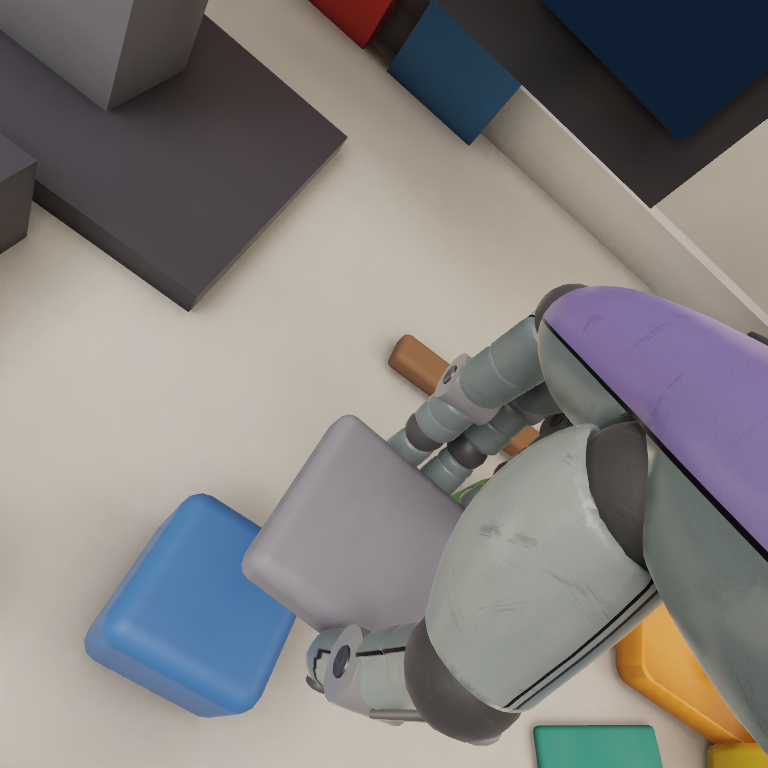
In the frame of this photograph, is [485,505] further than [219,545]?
No

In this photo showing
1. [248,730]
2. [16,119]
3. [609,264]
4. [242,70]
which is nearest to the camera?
[248,730]

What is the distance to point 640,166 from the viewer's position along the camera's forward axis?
29.1 centimetres

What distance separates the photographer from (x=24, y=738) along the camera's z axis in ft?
0.624

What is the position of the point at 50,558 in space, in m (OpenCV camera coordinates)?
(-0.129, 0.067, 0.218)

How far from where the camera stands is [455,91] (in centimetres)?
55.4

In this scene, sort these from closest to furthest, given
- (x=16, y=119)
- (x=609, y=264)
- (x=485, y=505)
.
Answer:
1. (x=485, y=505)
2. (x=16, y=119)
3. (x=609, y=264)

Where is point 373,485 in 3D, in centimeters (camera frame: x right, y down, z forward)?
(-0.3, 3.1, 17.1)

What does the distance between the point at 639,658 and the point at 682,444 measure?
337 mm

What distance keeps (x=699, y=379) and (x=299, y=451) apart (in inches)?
9.67

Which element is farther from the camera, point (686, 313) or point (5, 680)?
point (5, 680)

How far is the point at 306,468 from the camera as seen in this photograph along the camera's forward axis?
0.166 m

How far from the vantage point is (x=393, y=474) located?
0.582ft

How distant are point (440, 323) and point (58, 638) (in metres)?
0.302

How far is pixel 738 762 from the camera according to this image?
34.3 centimetres

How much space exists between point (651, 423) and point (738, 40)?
23.6cm

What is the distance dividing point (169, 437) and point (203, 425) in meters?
0.018

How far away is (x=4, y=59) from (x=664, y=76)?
1.071 ft

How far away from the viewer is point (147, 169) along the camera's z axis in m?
0.315

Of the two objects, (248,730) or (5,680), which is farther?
(248,730)

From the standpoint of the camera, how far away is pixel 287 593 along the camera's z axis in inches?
5.71

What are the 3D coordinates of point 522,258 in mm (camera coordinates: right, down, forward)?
(132, -119, 538)

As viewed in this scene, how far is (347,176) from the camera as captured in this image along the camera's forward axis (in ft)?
1.452
